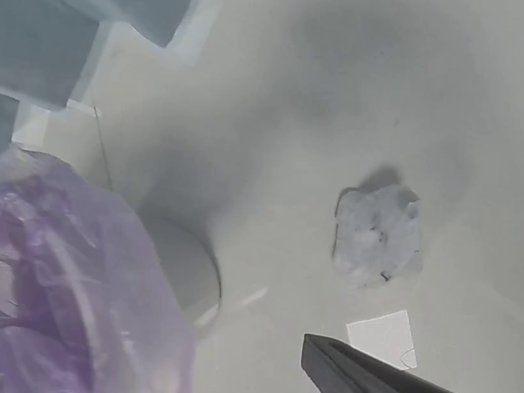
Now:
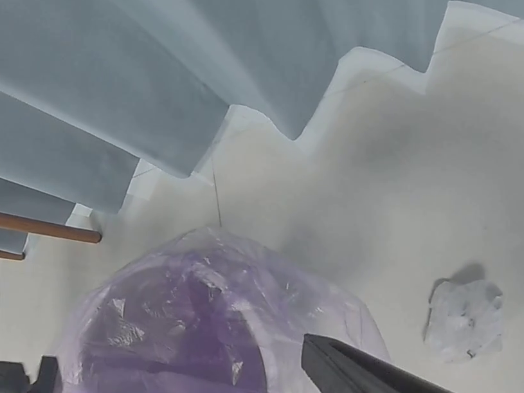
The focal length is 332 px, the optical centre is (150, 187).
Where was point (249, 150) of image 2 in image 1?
[127, 71]
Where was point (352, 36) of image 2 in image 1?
out of view
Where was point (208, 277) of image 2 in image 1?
[18, 209]
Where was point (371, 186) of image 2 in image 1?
[259, 90]
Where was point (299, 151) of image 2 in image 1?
[180, 61]
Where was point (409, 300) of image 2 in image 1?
[314, 217]
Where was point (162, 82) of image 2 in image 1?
[6, 5]
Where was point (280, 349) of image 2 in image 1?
[96, 290]
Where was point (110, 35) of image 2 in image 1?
out of view
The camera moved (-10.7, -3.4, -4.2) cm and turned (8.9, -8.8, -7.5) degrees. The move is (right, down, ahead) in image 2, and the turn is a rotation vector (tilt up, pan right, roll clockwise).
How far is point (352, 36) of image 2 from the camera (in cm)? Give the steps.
Match in image 1: out of view, so can't triangulate
Depth: about 37.3 cm
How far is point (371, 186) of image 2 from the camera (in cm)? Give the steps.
Match in image 1: (259, 90)
Lens distortion: too large to triangulate
Depth: about 40.2 cm
